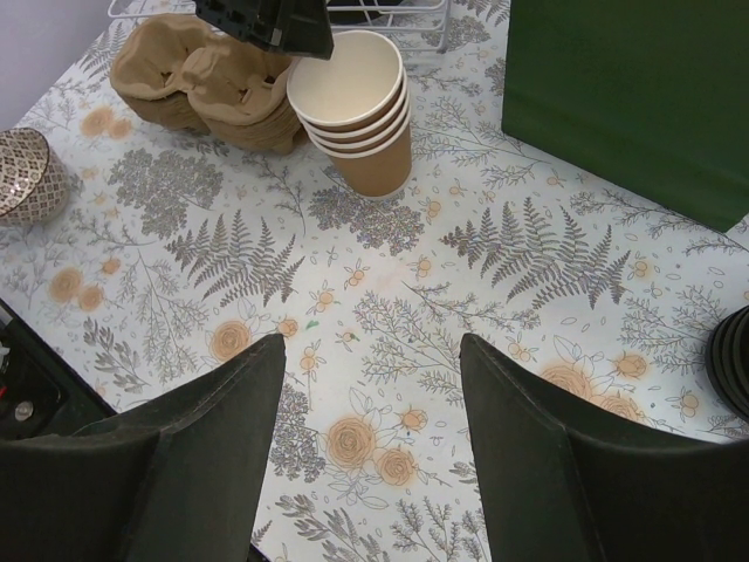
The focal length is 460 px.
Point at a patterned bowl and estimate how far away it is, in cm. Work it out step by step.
Location: (23, 176)
Opposite edges: (34, 129), (34, 223)
Span in pixels = 223 − 129 = 94 px
Real span ≈ 10.3 cm
Distance from the camera = focal length × real span / span in pixels = 460 × 10.3 / 94 = 50.4 cm
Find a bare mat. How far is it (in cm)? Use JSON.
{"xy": [372, 351], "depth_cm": 39.6}
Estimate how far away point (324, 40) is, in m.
0.334
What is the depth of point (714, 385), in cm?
31.5
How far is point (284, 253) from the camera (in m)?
0.448
